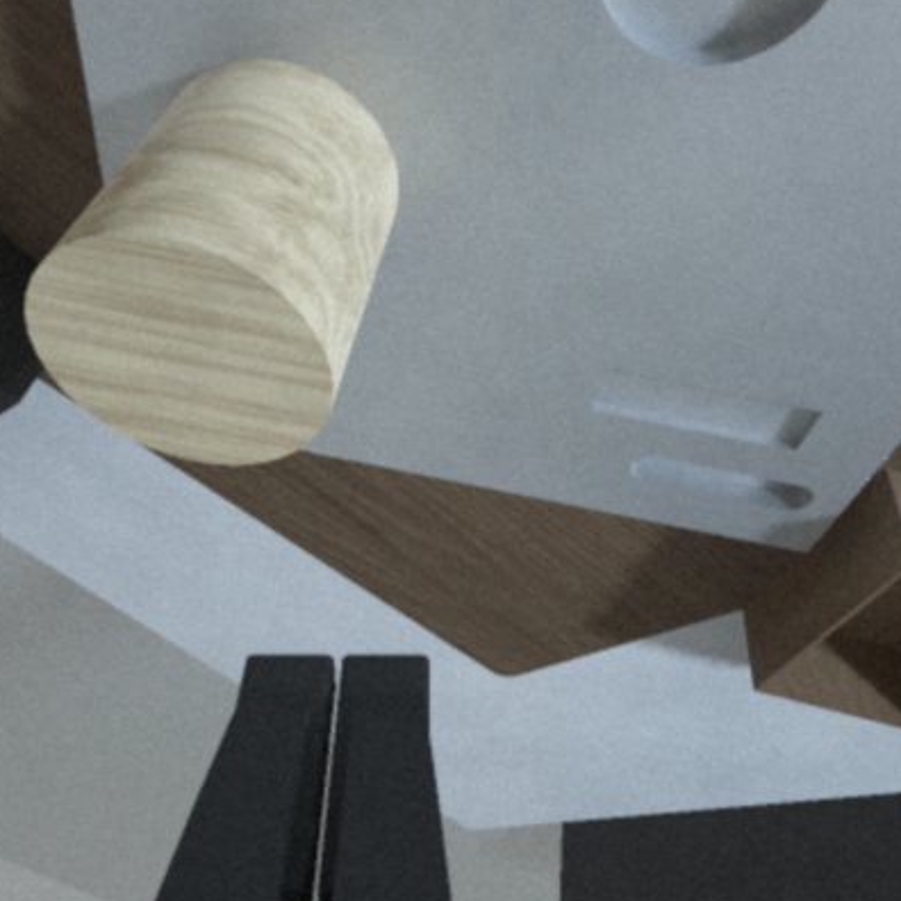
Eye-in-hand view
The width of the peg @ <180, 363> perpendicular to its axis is 5 cm.
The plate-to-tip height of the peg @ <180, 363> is 6 cm.
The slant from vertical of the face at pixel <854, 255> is 90°.
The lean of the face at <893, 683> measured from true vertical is 0°.
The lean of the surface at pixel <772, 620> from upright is 0°.
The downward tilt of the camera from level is 40°.
